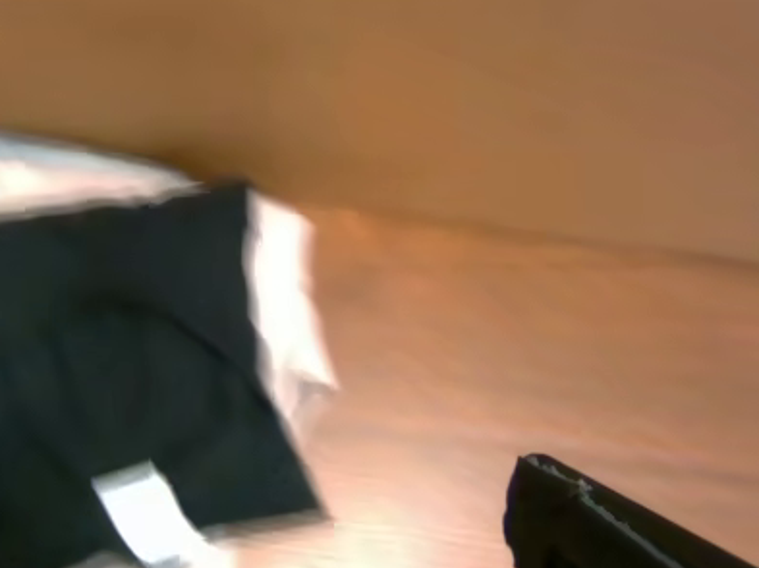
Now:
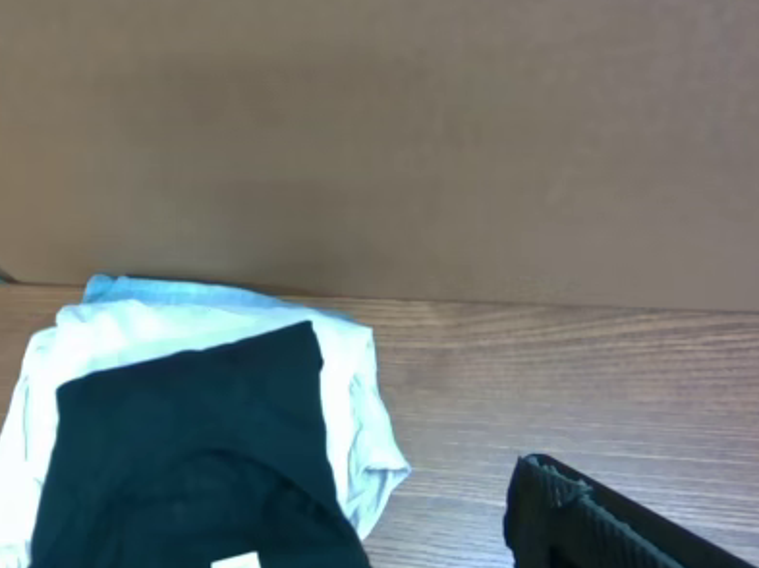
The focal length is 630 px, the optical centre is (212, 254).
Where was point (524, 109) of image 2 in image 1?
out of view
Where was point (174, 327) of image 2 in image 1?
[62, 183]
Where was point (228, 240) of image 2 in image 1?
[145, 89]
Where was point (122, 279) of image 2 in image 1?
out of view
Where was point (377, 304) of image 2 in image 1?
[296, 199]
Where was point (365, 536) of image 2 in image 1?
hidden
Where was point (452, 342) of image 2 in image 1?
[374, 250]
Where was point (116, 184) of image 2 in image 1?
out of view
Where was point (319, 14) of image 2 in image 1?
out of view
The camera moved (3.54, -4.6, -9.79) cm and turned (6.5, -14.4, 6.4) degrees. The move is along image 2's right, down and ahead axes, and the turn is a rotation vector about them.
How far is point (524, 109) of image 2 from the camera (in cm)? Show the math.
Match in image 1: out of view, so can't triangulate
Estimated depth ≈ 31.9 cm
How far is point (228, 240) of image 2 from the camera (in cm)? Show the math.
Match in image 1: (145, 89)
Lens distortion: small
Corrected for the turn = (145, 89) rotated by (-6.5, 14.4, -6.4) degrees = (290, 163)
Disparity in y = 163 - 240 = -77 px
Pixels from centre = 163 - 254 = -91 px
Depth = (focal length · move down - pixels from centre · move ahead) / disparity = (630 · (-4.6) - (-91) · (-9.79)) / (-77) = (-2898 - 890.89) / (-77) = -3788.89 / (-77) = 49.2 cm
